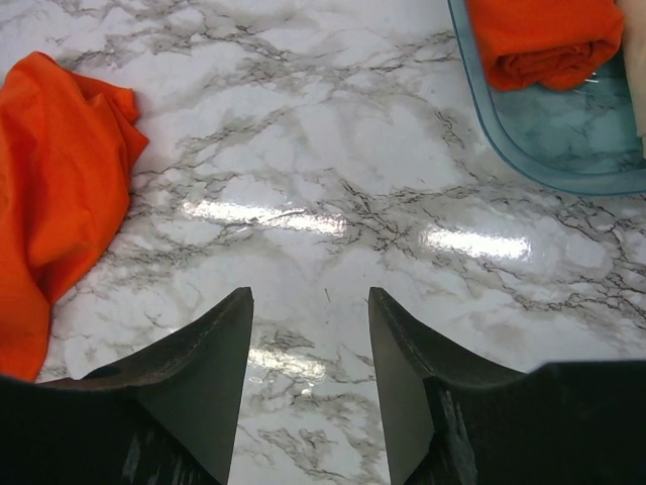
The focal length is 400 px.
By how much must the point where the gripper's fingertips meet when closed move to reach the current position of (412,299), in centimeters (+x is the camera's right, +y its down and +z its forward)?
(8.2, 2.8, 19.8)

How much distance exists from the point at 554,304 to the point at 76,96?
0.47m

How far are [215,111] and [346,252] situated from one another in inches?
7.83

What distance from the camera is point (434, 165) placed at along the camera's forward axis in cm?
34.8

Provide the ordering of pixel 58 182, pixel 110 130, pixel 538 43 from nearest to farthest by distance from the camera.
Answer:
pixel 538 43, pixel 110 130, pixel 58 182

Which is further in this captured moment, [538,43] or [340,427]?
[340,427]

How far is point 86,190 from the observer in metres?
0.40

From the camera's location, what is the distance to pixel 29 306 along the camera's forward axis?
1.343 ft

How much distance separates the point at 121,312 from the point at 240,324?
350mm

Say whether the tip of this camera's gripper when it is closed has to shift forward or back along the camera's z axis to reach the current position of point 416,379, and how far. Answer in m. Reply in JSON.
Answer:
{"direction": "back", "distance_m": 0.076}

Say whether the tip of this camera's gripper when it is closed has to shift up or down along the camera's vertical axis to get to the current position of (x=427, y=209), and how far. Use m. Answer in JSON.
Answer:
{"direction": "up", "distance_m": 0.050}

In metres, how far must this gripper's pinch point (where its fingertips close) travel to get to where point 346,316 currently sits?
0.22

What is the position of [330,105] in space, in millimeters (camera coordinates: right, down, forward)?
(5, -131, 375)

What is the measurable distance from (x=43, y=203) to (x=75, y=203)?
0.139 ft

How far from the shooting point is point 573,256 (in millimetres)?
317

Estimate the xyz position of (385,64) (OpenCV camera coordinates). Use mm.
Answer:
(55, -166, 364)

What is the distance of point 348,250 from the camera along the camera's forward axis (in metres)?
0.36

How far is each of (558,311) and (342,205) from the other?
0.20m

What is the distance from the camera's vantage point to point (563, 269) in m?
0.32

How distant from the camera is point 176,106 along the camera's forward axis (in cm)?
41.6

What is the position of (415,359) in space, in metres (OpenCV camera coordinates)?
(0.018, 0.024, 0.082)

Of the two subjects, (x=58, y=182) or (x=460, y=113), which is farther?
(x=58, y=182)

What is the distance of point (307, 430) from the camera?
0.36 meters

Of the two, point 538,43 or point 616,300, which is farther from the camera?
point 616,300

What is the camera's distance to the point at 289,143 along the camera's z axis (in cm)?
38.3

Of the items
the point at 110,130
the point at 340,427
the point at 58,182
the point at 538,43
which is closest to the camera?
the point at 538,43
